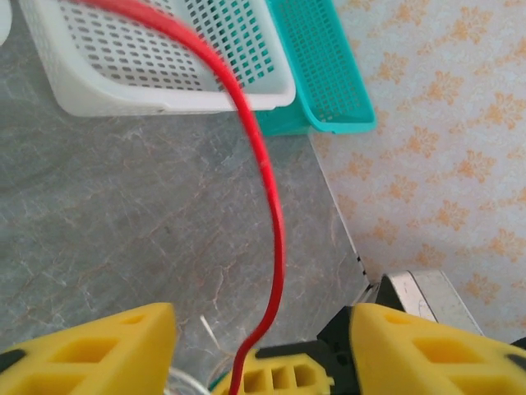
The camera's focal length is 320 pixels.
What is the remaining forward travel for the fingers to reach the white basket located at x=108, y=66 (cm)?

27

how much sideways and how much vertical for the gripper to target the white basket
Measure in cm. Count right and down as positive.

[-15, -5]

